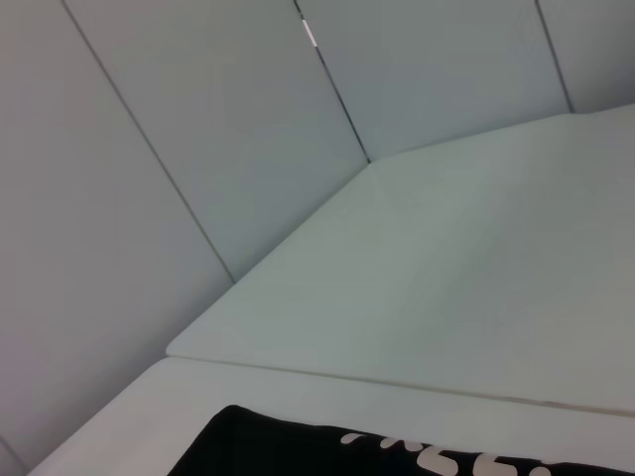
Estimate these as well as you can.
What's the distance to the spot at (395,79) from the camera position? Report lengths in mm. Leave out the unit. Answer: 1072
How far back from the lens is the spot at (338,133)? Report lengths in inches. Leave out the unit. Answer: 45.8
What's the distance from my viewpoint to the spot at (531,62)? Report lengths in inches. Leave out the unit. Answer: 36.2
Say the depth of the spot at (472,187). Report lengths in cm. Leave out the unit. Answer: 85.3
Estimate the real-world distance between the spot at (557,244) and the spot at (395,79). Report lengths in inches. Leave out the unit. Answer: 21.5
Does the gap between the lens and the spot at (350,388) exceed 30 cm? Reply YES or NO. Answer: YES
